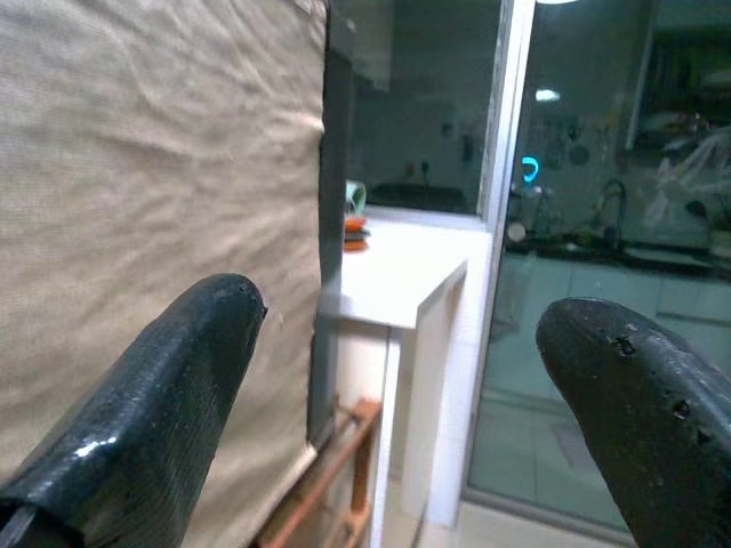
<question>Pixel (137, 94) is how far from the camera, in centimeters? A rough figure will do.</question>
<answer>The depth is 24 cm.</answer>
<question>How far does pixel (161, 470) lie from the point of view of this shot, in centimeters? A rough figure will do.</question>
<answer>Pixel (161, 470) sits about 6 cm away.</answer>
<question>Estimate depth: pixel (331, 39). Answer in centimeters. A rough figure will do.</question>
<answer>About 42 cm from the camera.</answer>
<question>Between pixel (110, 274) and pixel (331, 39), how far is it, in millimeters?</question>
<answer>My estimate is 300 mm.</answer>
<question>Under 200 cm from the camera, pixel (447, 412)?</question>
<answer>yep</answer>
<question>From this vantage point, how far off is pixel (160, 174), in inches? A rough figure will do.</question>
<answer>The camera is 10 in from pixel (160, 174).</answer>
